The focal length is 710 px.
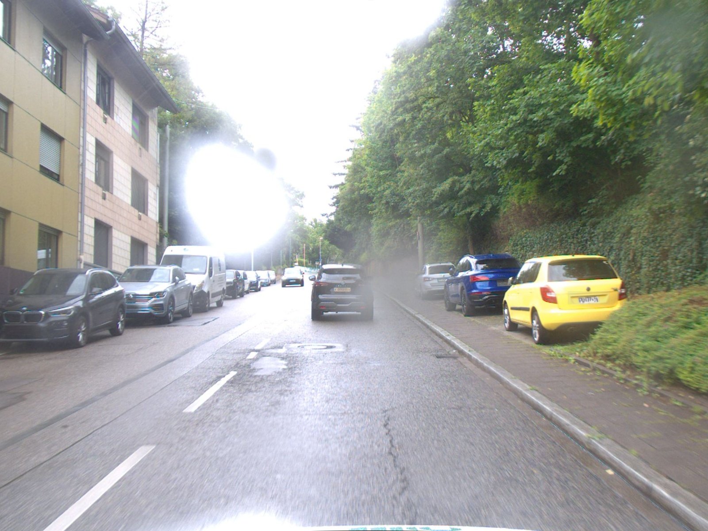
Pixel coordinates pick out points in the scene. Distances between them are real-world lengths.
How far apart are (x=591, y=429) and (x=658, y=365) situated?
2.01 meters

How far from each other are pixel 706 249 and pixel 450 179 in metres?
18.6

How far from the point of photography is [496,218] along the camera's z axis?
31476mm

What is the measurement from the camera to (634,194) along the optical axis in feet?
56.9

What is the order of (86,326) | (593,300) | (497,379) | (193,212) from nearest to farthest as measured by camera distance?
1. (497,379)
2. (593,300)
3. (86,326)
4. (193,212)

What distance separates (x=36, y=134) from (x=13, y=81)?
175 centimetres

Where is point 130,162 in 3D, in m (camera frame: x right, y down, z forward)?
(-8.97, -3.94, 28.90)

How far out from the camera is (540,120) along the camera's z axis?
1646 centimetres

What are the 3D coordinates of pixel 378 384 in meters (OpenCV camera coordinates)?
(0.32, 1.49, 9.38)

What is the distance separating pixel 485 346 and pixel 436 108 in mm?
20768

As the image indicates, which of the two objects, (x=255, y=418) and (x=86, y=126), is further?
(x=86, y=126)

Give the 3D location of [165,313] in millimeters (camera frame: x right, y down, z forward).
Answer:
(-5493, 1333, 20916)

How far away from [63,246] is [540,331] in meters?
15.5

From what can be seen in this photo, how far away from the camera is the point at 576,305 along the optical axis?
40.2 ft

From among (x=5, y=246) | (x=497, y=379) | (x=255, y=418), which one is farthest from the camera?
(x=5, y=246)

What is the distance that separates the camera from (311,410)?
7.50 m

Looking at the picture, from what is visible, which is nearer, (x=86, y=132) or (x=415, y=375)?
(x=415, y=375)

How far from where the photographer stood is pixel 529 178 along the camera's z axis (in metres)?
22.2

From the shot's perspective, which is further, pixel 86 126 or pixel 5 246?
pixel 86 126

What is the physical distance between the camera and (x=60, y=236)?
2214 cm

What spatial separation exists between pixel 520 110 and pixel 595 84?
21.9ft

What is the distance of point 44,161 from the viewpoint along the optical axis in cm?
2105

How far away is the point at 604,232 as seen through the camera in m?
17.7
